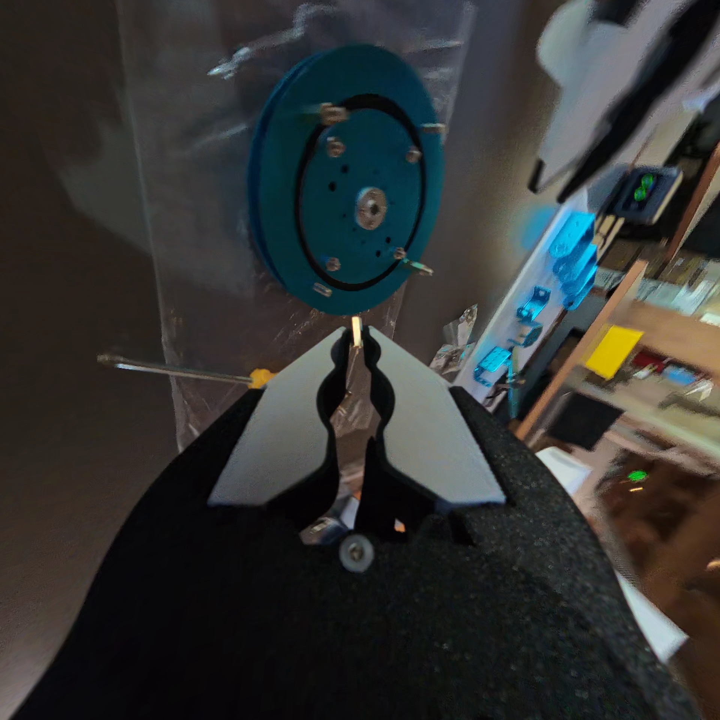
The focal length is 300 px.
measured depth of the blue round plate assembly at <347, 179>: 5.6in.
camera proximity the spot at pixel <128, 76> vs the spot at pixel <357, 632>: The spot at pixel <357, 632>.
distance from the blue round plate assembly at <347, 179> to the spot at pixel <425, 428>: 4.8in.
